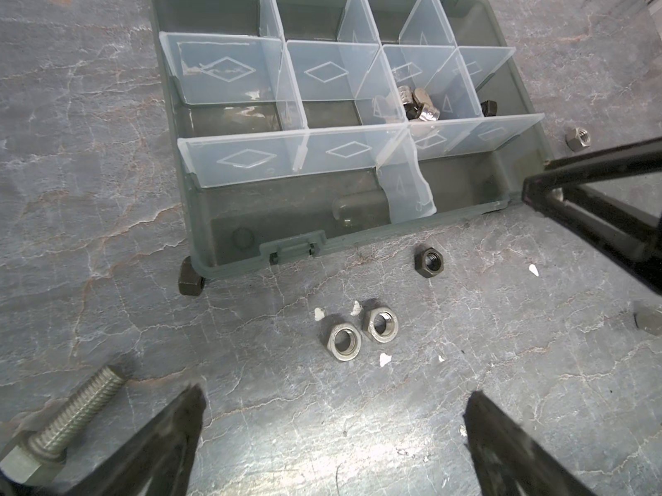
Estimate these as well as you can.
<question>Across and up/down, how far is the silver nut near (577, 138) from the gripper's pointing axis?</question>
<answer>28.9 centimeters to the right, 4.7 centimeters up.</answer>
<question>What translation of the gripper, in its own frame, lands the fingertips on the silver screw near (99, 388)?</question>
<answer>12.4 centimeters to the left, 4.2 centimeters down, 4.0 centimeters forward.</answer>
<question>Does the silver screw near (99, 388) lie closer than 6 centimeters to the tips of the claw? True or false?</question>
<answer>False.</answer>
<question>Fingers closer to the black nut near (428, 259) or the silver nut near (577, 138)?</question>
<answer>The black nut.</answer>
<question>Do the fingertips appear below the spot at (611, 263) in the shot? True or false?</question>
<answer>True.</answer>
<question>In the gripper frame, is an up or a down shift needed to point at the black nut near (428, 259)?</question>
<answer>Down.</answer>
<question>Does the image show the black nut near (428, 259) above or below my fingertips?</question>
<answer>Above.</answer>
